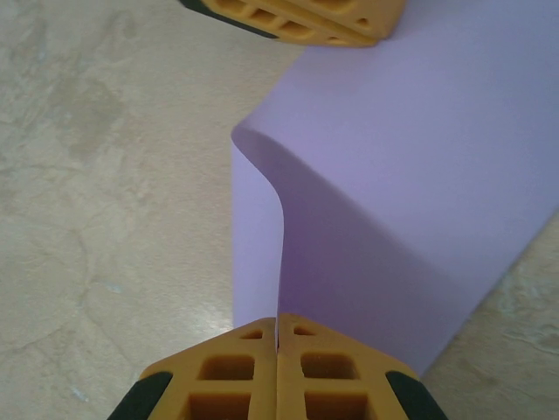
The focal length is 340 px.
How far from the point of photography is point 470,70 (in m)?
0.105

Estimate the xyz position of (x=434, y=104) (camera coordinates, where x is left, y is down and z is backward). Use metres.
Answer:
(-0.049, -0.032, -0.107)

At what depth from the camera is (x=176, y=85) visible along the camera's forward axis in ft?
0.528

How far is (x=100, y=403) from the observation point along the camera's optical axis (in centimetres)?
14.2

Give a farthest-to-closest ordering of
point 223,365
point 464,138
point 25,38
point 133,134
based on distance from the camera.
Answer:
point 25,38, point 133,134, point 464,138, point 223,365

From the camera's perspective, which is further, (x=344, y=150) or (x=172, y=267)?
(x=172, y=267)

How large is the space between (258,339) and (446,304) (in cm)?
5.4

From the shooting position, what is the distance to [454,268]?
96 millimetres

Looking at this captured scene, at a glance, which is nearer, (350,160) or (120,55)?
(350,160)

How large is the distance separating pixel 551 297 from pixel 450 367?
1.21 inches

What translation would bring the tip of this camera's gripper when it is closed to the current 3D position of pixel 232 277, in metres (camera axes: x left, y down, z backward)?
(0.017, -0.008, -0.033)

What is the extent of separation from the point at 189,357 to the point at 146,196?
0.332ft

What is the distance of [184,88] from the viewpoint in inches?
6.22

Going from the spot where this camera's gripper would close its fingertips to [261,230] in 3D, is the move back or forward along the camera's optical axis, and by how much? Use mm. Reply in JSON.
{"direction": "forward", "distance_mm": 31}

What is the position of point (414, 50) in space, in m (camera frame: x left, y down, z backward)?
(-0.046, -0.052, -0.114)

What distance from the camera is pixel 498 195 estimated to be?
0.095m

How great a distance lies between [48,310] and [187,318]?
86 millimetres

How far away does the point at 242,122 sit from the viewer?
13.9 centimetres

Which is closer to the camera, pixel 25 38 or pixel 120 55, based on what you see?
pixel 120 55

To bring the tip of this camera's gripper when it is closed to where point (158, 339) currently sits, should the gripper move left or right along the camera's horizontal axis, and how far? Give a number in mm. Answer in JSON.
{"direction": "left", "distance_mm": 48}

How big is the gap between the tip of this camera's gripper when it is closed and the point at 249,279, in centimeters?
3.2

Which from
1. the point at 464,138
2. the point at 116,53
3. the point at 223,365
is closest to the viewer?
the point at 223,365

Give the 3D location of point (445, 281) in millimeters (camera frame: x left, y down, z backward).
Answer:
(-47, 21, -96)

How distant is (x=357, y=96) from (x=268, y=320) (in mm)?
80

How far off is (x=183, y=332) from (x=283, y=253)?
1.99 inches

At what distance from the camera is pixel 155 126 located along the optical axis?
0.162m

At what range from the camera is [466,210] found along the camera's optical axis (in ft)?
0.319
